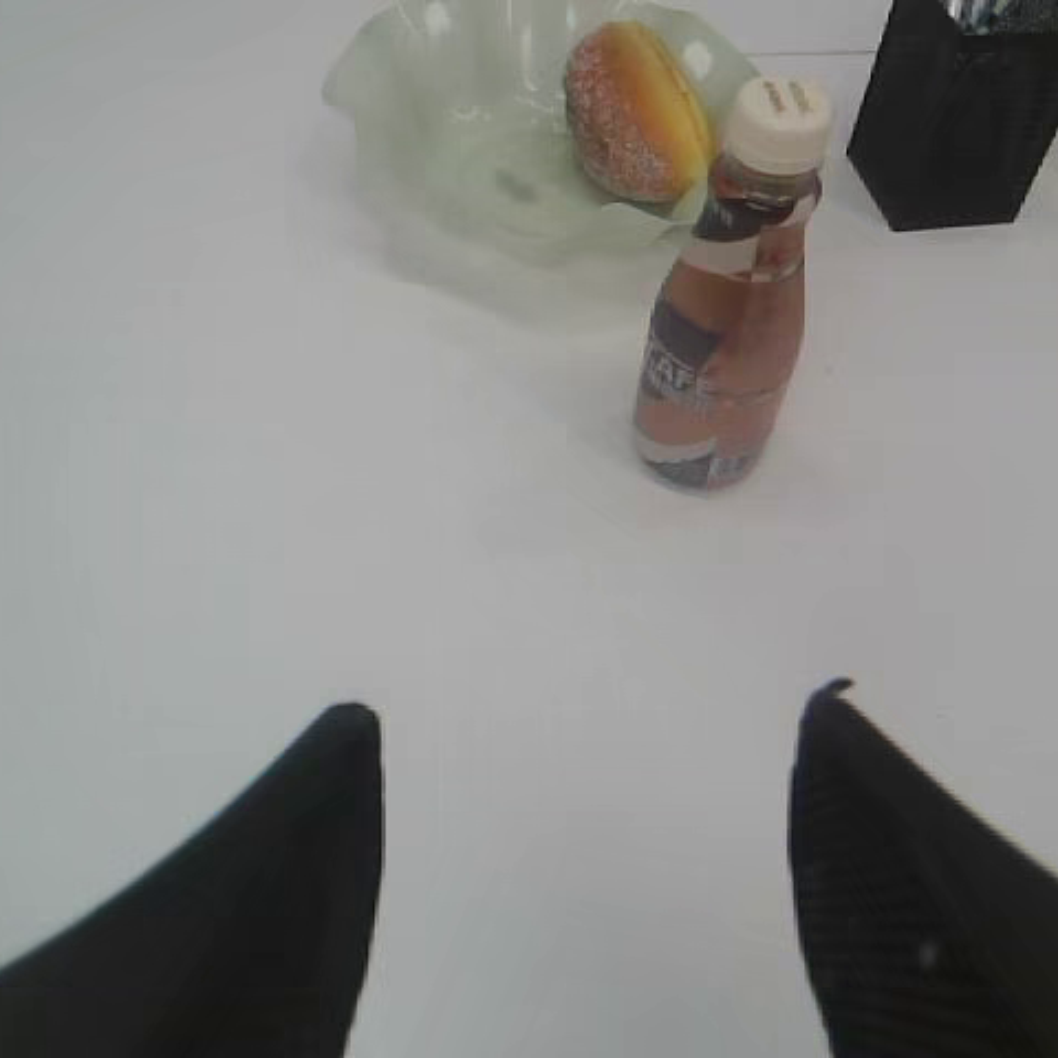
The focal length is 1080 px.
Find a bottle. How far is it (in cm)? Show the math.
Pixel: (726, 325)
Edge pixels: (670, 272), (802, 295)
Size in the image = √((802 − 670)² + (295 − 272)²) = 134 px
Real size ≈ 4.8 cm
Depth = focal length × real size ÷ size in the image = 1080 × 4.8 ÷ 134 = 38.7 cm
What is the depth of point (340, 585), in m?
0.416
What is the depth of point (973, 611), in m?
0.431
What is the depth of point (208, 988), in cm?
6.8
